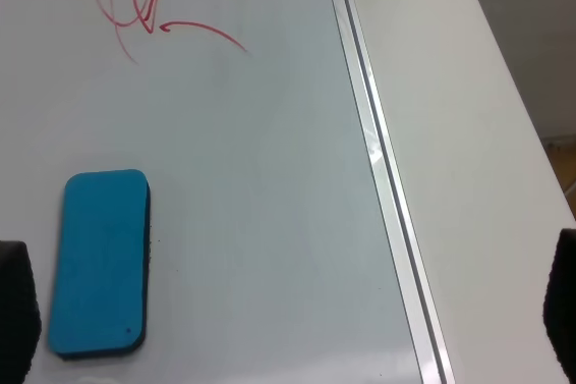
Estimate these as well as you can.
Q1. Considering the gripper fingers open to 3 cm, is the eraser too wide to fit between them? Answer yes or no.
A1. Yes

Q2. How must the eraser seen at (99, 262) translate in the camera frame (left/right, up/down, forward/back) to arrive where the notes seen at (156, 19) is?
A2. Right 1 cm, up 18 cm and forward 14 cm

